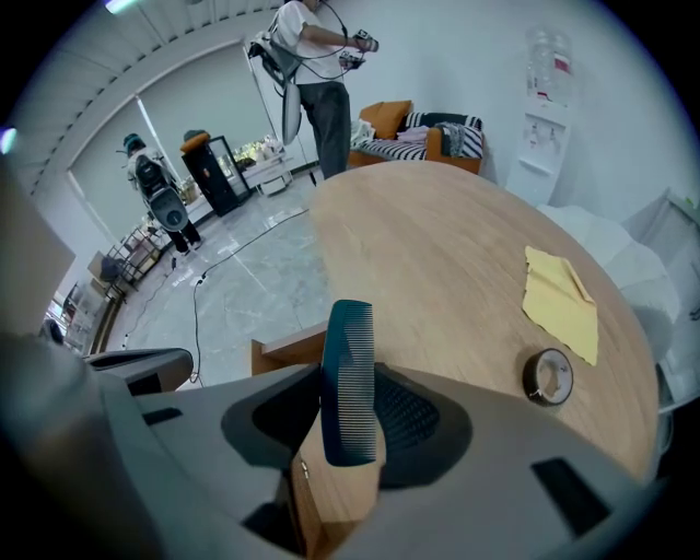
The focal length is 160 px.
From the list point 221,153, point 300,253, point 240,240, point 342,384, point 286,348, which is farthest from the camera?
point 221,153

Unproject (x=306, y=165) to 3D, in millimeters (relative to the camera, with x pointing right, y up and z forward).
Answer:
(-680, 1976, 2349)

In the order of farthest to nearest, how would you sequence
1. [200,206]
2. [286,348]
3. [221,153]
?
[200,206]
[221,153]
[286,348]

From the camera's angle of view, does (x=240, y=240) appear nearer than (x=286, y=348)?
No

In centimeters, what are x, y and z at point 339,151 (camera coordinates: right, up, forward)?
(-5.6, 90.0, 93.6)

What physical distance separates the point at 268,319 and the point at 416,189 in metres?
0.763

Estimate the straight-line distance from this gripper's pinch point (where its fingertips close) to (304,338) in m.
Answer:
0.130

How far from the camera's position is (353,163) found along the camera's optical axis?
59.35 inches

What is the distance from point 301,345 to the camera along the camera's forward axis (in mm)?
231

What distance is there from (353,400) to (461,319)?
129 millimetres

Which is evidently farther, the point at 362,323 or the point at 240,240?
the point at 240,240

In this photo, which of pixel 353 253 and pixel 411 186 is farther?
pixel 411 186

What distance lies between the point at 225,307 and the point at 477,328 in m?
1.086

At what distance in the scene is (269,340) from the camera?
2.160 ft

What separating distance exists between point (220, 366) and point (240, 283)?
0.510m

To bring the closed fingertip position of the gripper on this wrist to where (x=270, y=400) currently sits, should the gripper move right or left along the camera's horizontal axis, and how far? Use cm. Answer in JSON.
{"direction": "left", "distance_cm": 2.3}

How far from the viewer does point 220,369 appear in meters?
0.603

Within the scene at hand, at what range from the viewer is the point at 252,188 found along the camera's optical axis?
2145mm

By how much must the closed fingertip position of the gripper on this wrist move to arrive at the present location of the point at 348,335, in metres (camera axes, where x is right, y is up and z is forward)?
(0.007, 0.017, 0.008)

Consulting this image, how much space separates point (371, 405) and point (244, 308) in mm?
902

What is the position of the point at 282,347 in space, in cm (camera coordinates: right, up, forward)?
(-9.6, -9.2, 22.7)

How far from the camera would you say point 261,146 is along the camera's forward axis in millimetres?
1897

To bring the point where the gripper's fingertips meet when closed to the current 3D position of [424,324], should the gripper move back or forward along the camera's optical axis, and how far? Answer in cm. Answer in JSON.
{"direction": "forward", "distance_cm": 4.8}

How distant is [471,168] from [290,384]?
1.620 meters

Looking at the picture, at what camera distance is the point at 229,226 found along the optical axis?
1.591 m

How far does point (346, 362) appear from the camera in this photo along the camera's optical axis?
0.348 ft

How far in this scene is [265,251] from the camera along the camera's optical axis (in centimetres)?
109.1
